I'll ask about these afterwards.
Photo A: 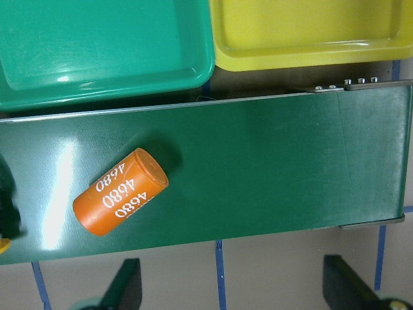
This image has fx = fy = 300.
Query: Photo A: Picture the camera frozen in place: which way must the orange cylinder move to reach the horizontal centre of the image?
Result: right
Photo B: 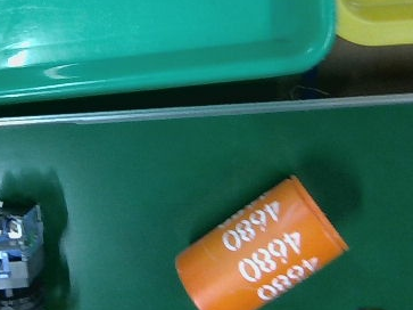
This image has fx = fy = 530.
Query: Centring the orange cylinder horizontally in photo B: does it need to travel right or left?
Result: left
